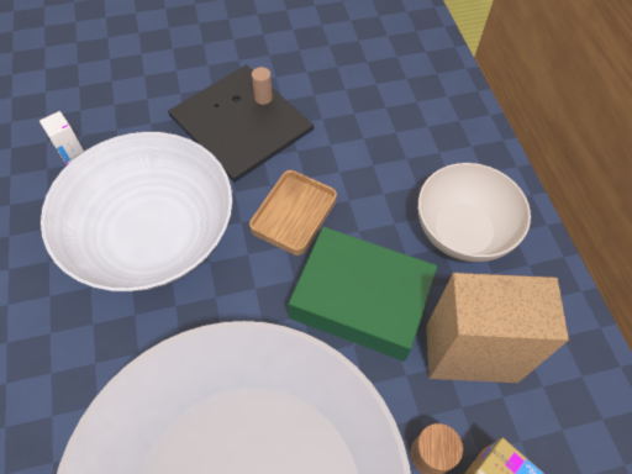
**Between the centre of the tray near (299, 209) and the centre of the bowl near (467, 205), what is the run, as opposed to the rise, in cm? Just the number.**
18.9

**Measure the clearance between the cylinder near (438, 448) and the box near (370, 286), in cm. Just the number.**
6.8

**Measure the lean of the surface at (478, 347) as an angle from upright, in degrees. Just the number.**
0

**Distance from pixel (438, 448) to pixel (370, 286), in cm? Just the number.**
15.8

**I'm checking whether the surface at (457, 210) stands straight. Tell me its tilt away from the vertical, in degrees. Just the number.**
88

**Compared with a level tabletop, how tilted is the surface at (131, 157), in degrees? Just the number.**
55

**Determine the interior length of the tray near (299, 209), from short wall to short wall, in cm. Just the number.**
8.4

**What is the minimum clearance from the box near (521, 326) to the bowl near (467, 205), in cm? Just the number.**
5.6

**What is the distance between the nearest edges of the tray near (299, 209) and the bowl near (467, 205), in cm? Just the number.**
9.3

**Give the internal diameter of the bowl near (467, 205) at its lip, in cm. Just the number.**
11.1

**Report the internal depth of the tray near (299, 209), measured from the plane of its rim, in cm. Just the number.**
1.0

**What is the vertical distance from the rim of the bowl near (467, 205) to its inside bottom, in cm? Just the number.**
4.2

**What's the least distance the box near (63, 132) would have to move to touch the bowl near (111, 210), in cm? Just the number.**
2.8

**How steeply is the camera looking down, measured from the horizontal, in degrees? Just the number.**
60

